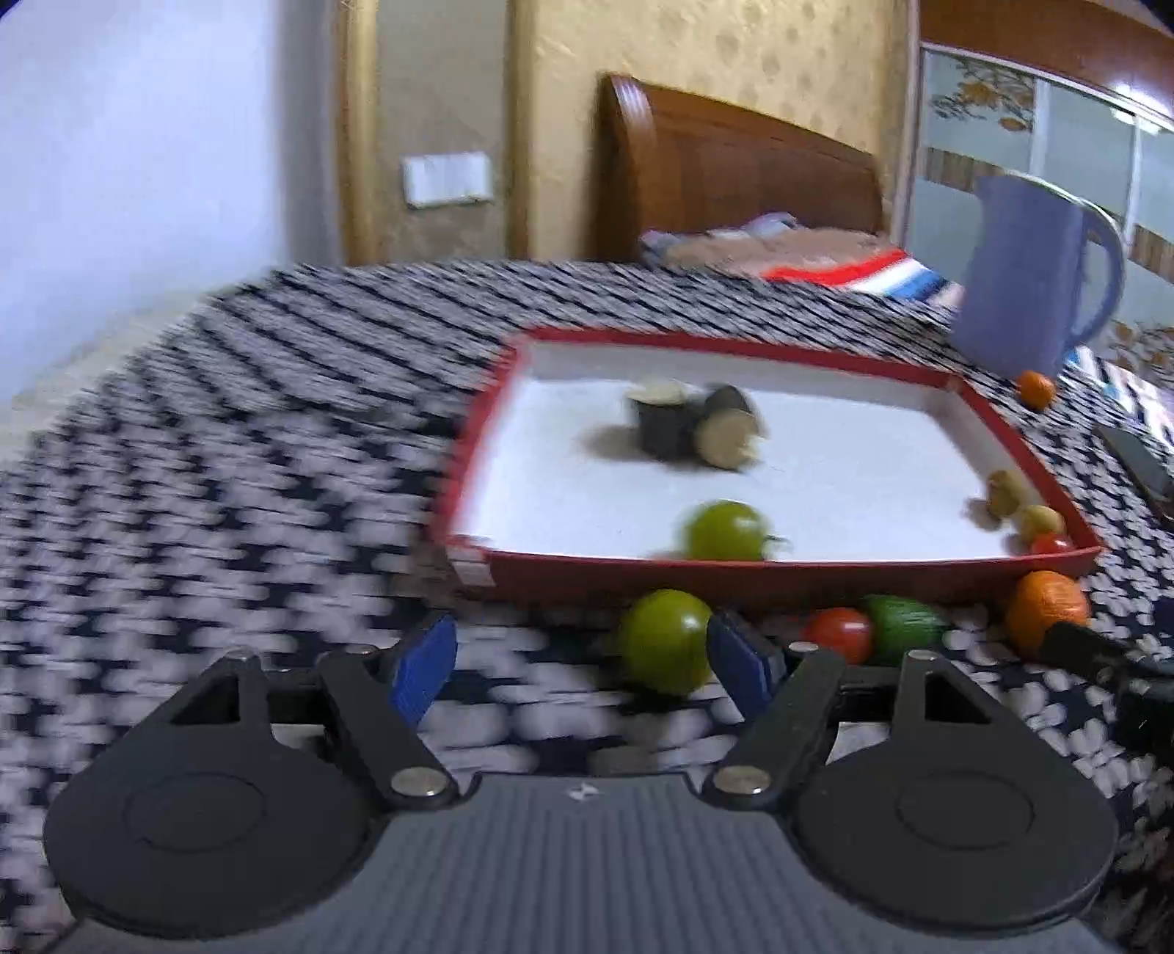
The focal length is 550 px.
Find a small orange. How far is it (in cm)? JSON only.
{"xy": [1037, 388], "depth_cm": 39.3}
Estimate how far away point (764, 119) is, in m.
1.41
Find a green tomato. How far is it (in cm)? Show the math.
Pixel: (726, 531)
Opposite edges: (682, 529), (770, 531)
Span in the image = √((770 - 682)² + (531 - 529)²) = 88 px
Physical span ≈ 3.5 cm
Distance = focal length × physical span / span in the image = 550 × 3.5 / 88 = 21.9 cm
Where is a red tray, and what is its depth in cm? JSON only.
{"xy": [734, 577], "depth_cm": 18.5}
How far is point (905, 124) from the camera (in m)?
2.14
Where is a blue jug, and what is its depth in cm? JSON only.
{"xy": [1027, 271], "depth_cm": 40.9}
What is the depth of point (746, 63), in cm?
130.6
